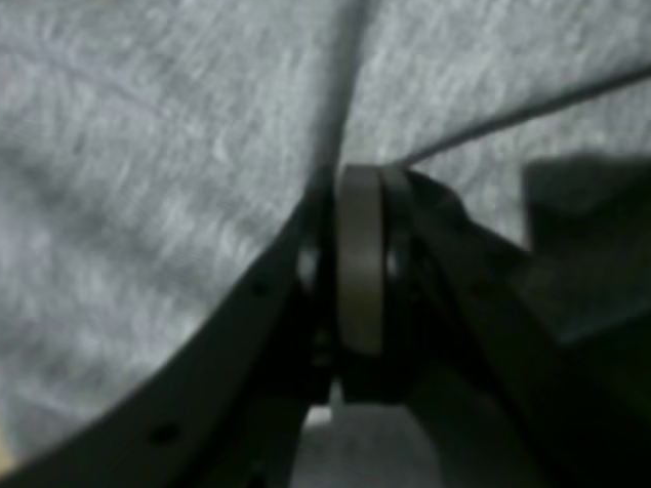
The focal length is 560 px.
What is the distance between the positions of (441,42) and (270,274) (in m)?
0.063

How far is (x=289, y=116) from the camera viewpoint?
129 millimetres

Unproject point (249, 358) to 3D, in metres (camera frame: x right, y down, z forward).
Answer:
(-0.009, 0.014, 0.070)

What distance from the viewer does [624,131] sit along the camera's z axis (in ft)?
0.356

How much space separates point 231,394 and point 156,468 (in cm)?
1.2

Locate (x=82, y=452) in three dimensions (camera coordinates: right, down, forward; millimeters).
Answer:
(-23, 20, 57)

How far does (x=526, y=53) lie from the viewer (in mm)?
109

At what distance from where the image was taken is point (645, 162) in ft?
0.359

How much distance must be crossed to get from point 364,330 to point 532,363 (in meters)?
0.033

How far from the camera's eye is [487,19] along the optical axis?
4.34 inches

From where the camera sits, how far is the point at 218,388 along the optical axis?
6.5cm

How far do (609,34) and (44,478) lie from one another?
0.112 meters

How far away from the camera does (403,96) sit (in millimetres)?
121

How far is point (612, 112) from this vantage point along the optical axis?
4.25 inches

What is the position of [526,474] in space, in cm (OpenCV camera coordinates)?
(2.2, 2.5, 5.9)

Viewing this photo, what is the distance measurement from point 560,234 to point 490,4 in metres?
0.048

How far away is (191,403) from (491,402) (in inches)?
1.39

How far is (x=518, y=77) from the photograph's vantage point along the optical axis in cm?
11.1
